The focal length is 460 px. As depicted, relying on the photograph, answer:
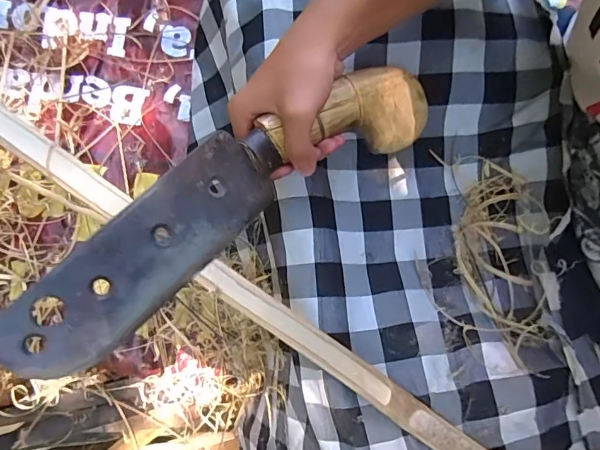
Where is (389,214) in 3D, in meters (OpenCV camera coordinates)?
(0.084, -0.010, 0.434)

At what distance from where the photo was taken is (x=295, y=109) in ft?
1.04

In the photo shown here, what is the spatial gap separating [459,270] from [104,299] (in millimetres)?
308

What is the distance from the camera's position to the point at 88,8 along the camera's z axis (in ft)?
2.02

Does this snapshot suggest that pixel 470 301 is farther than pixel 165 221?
Yes

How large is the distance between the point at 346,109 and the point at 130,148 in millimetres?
355

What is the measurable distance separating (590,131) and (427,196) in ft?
0.45

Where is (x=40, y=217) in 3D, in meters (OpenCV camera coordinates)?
(-0.339, -0.010, 0.579)

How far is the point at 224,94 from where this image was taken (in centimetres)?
52.3

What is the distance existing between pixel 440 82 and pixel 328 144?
146 millimetres

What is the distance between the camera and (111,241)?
30.0 cm

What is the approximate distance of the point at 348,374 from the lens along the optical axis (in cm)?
35.5

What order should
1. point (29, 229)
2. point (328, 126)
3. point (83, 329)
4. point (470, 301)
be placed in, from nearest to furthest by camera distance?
point (83, 329) < point (328, 126) < point (470, 301) < point (29, 229)

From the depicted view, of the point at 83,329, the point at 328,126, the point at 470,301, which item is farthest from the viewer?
the point at 470,301

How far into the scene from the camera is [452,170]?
1.476 feet

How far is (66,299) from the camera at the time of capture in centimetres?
28.8

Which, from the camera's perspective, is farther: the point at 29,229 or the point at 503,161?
the point at 29,229

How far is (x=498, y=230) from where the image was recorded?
1.453 ft

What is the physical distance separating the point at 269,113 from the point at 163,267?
13.7cm

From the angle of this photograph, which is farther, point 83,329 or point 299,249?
point 299,249

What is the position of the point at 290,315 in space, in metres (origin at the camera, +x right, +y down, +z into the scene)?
(-0.008, 0.070, 0.351)

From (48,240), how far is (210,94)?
280 mm

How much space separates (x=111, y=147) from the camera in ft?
1.96
